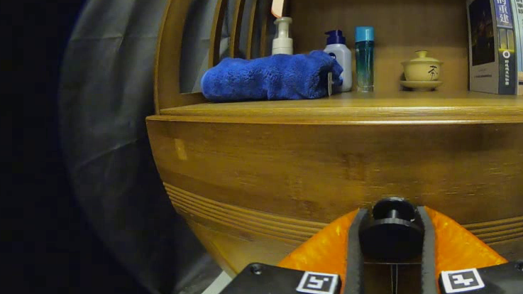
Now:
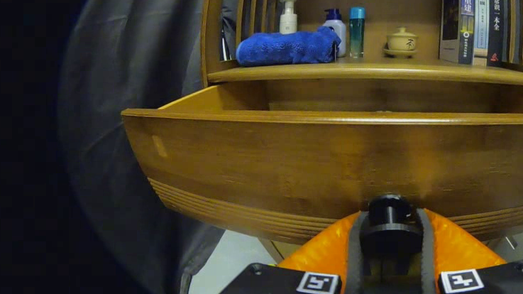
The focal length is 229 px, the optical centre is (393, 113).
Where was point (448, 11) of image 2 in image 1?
[477, 26]
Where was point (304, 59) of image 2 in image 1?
[282, 93]
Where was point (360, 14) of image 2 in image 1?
[367, 35]
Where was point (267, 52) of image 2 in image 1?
[232, 83]
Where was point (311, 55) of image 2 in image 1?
[289, 87]
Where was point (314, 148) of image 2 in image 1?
moved
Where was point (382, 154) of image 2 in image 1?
moved
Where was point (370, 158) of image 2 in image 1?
moved
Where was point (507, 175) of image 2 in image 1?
moved
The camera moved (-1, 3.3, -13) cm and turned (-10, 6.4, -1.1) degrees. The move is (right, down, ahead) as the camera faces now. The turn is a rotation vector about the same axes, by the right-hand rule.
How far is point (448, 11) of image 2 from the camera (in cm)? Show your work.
Match in image 1: (477, 26)
Lens distortion: too large to triangulate
Depth by eye ≈ 50.8 cm
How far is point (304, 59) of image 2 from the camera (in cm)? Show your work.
Match in image 1: (282, 93)
Lens distortion: too large to triangulate
Depth by eye ≈ 34.5 cm
